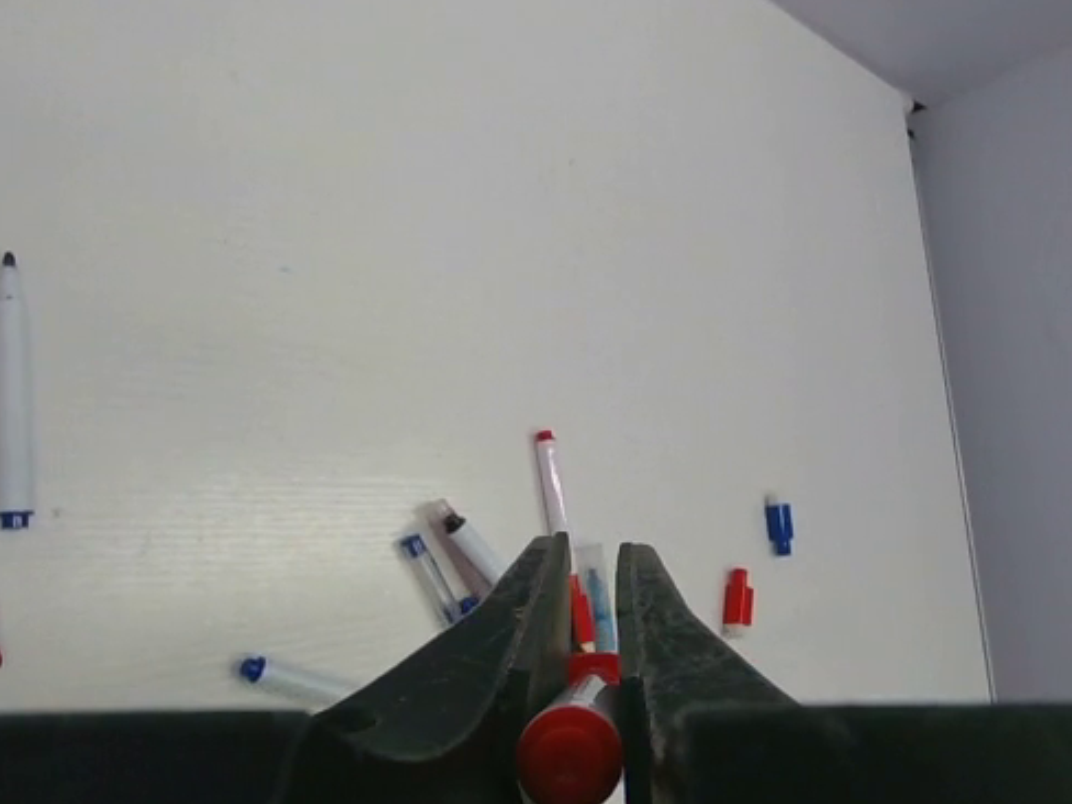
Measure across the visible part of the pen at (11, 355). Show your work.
Actual size ≈ 8.8 cm
Opposite edges: (9, 253), (16, 528)
Size in the image = √((16 − 9)² + (528 − 253)²) = 275 px
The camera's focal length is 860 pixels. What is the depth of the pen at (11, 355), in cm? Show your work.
Depth = focal length × actual size / size in the image = 860 × 8.8 / 275 = 27.5 cm
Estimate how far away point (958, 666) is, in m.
0.716
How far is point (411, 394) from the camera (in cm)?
37.5
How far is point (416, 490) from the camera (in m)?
0.370
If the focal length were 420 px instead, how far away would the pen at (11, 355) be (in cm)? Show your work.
Depth = focal length × actual size / size in the image = 420 × 8.8 / 275 = 13.4 cm
